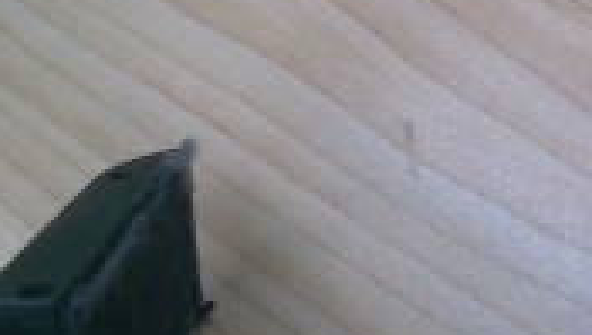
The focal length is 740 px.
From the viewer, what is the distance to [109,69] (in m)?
0.132

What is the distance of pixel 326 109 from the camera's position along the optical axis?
0.403 ft

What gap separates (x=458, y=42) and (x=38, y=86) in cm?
7.3

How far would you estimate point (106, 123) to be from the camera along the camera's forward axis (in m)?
0.126

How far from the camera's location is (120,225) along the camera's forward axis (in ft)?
0.239

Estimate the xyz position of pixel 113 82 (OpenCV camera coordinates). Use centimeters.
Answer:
(-3.1, -1.5, 13.0)

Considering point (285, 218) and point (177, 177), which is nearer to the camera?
point (177, 177)

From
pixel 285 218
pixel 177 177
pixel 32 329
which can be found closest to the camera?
pixel 32 329

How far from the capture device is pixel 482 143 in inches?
4.60

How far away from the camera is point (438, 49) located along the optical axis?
12.6cm

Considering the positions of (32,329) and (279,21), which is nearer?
(32,329)

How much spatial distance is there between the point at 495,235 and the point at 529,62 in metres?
0.033

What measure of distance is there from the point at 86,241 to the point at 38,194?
0.183ft

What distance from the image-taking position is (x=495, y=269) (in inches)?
4.22

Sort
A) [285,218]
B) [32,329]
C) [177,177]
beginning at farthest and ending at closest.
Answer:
[285,218], [177,177], [32,329]

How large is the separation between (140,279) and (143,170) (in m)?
0.014

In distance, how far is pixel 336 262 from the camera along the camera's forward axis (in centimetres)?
11.0

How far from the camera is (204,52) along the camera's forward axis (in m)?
0.131

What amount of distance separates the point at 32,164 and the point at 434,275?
0.219 ft

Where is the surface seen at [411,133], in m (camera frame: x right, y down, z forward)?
(0.019, -0.006, 0.119)

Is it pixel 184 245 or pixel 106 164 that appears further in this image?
pixel 106 164

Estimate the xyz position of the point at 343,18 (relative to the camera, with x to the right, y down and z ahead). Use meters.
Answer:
(0.009, -0.027, 0.132)
